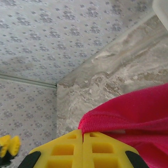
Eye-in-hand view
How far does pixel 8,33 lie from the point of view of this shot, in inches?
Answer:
21.8 inches
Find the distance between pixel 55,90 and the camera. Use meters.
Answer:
1.071 meters
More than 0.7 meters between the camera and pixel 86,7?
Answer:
no
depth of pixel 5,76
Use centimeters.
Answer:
86.1 centimeters
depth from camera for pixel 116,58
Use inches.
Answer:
22.9 inches
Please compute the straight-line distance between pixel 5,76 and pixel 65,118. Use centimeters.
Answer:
47.0 centimeters
